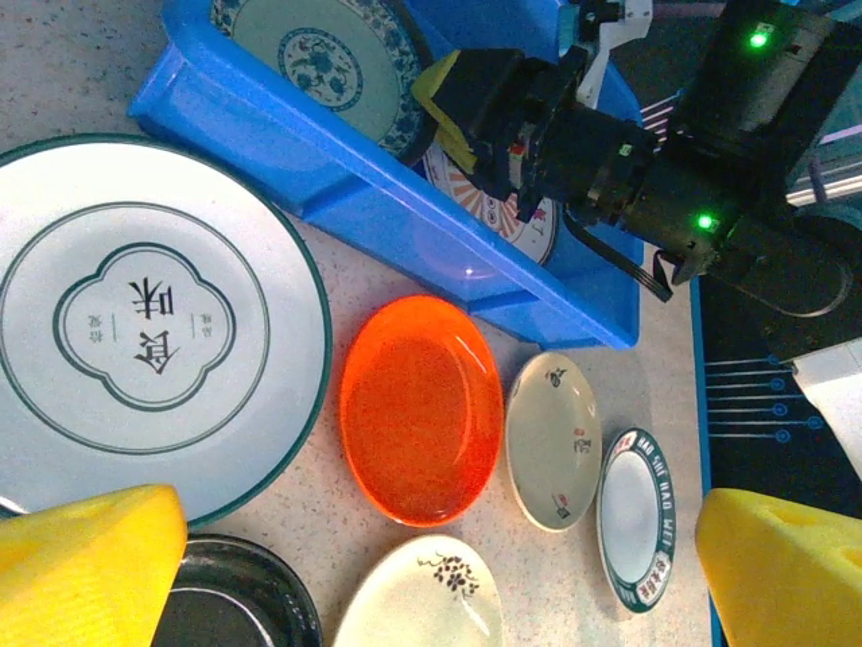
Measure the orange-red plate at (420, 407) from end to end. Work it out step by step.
Actual size ≈ 14.8 cm
Edges: (421, 297), (421, 526)
Size in the image = 526 - 297 = 229 px
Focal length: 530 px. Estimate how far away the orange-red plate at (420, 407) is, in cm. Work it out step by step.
Distance = focal length · actual size / size in the image = 530 · 14.8 / 229 = 34.3 cm
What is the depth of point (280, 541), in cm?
28.1
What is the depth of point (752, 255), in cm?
25.2
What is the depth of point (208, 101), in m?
0.22
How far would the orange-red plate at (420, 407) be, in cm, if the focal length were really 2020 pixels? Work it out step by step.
Distance = focal length · actual size / size in the image = 2020 · 14.8 / 229 = 130.6 cm
